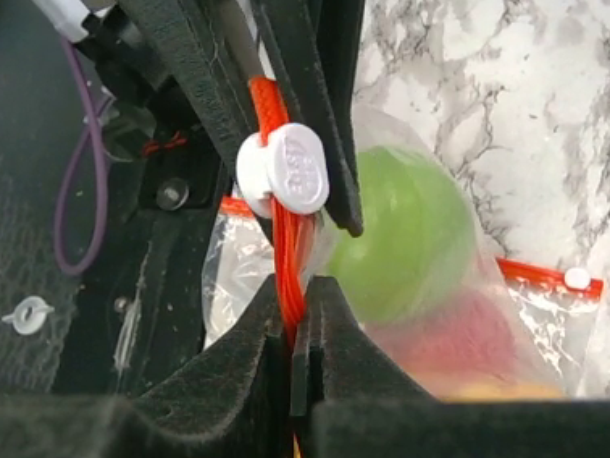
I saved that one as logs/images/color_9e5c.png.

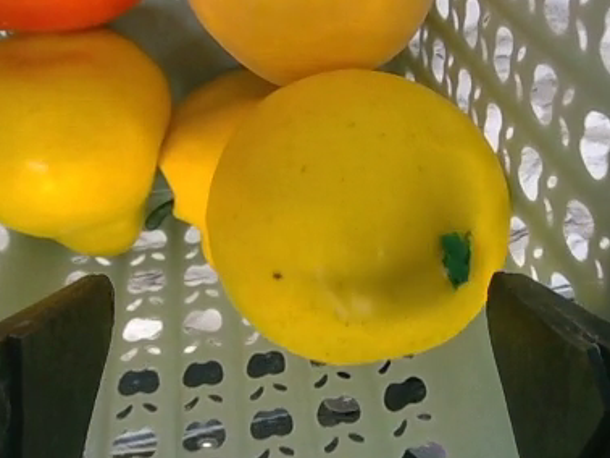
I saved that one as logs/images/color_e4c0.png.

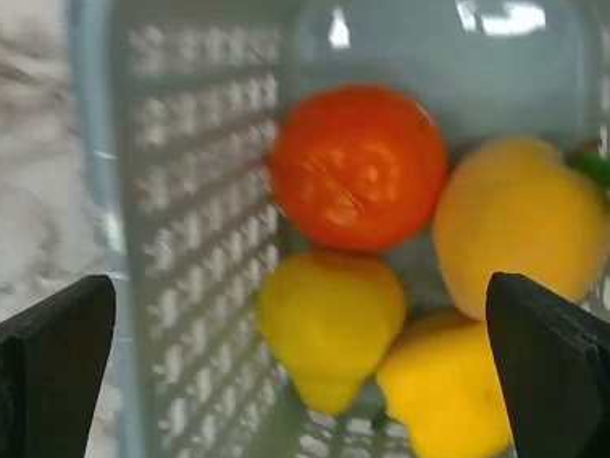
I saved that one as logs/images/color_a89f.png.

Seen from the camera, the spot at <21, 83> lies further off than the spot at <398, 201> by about 8.5 centimetres.
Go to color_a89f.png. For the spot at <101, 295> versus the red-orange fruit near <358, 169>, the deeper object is the red-orange fruit near <358, 169>.
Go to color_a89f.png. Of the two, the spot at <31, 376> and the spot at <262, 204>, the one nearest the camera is the spot at <31, 376>.
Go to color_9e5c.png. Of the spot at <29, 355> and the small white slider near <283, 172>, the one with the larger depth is the spot at <29, 355>.
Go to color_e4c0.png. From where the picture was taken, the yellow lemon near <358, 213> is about 14.3 centimetres away.
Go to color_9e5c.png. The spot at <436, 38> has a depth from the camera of 52.5 centimetres.
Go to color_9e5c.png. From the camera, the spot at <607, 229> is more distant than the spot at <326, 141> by 29.9 centimetres.
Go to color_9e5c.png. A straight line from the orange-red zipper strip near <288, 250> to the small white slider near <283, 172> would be 1.6 centimetres long.
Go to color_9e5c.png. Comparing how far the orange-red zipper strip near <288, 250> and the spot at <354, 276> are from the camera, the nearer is the orange-red zipper strip near <288, 250>.
